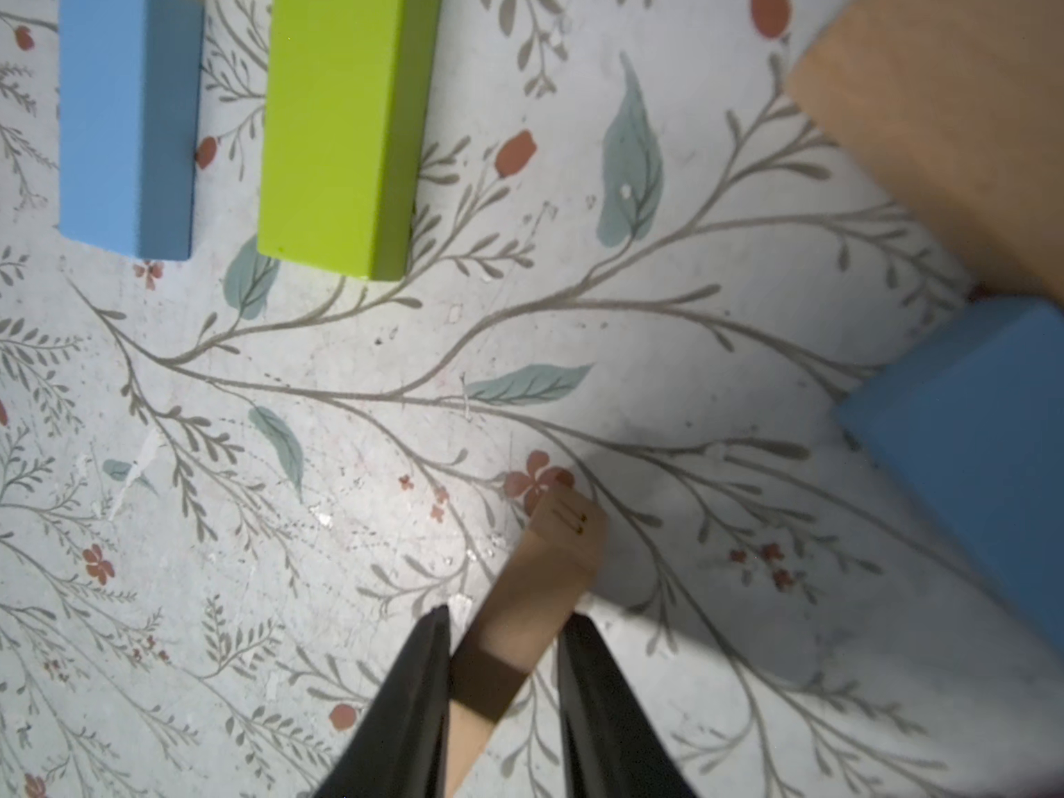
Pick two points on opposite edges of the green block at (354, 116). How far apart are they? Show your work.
Physical size ≈ 3.3 cm
Edge pixels: (267, 108), (423, 123)
Apparent size = √((423 − 267)² + (123 − 108)²) = 157 px
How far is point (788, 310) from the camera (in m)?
0.088
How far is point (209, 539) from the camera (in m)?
0.144
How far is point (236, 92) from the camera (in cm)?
11.7
